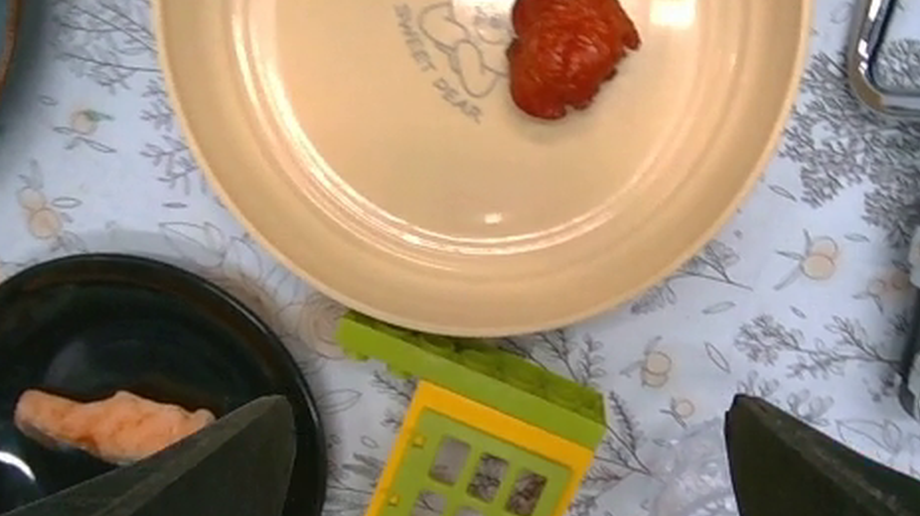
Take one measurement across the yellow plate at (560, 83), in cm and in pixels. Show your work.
Actual span ~ 19.2 cm
Edges: (169, 83), (795, 83)
Span in the image = 795 - 169 = 626 px
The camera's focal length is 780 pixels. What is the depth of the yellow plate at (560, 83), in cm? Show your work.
Distance = focal length * actual span / span in the image = 780 * 19.2 / 626 = 23.9 cm
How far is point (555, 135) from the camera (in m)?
0.26
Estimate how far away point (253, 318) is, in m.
0.27
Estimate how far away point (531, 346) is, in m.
0.29
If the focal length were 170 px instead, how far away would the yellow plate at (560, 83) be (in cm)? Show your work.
Distance = focal length * actual span / span in the image = 170 * 19.2 / 626 = 5.2 cm
